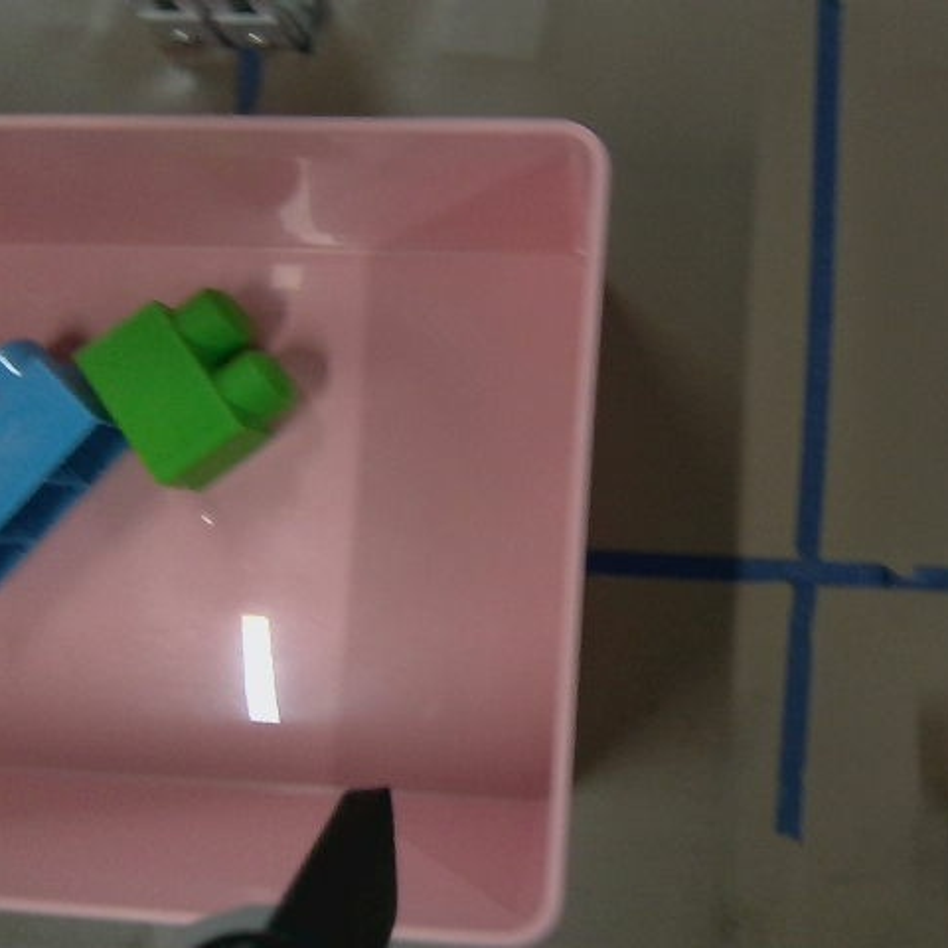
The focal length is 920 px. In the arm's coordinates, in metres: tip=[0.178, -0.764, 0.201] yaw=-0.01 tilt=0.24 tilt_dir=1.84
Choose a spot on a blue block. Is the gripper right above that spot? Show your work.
Blue block: at (40, 445)
Spot straight below the gripper: (668, 681)
Offset right in the image ≈ -0.235 m
Offset up in the image ≈ 0.095 m
Image right, in the arm's axes = (cos(yaw), sin(yaw)) = (cos(-0.01), sin(-0.01)) = (1.000, -0.010)
Image up, in the arm's axes = (-sin(yaw), cos(yaw)) = (0.010, 1.000)
Move = offset right * image right + offset up * image up = -0.235 * (1.000, -0.010) + 0.095 * (0.010, 1.000) = (-0.234, 0.097) m
Target = tip + move = (0.178, -0.764) + (-0.234, 0.097) = (-0.056, -0.667) m
Distance to move = sqrt((-0.234)^2 + 0.097^2) = 0.253 m
Lined up (within 0.02 m)? 0.253 >= 0.02, so no
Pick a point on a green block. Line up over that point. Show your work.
Green block: at (194, 395)
Spot straight below the gripper: (668, 681)
Offset right in the image ≈ -0.174 m
Offset up in the image ≈ 0.112 m
Image right, in the arm's axes = (cos(yaw), sin(yaw)) = (cos(-0.01), sin(-0.01)) = (1.000, -0.010)
Image up, in the arm's axes = (-sin(yaw), cos(yaw)) = (0.010, 1.000)
Move = offset right * image right + offset up * image up = -0.174 * (1.000, -0.010) + 0.112 * (0.010, 1.000) = (-0.173, 0.114) m
Target = tip + move = (0.178, -0.764) + (-0.173, 0.114) = (0.005, -0.650) m
Distance to move = sqrt((-0.173)^2 + 0.114^2) = 0.207 m
Lined up before the move (within 0.02 m)? 0.207 >= 0.02, so no
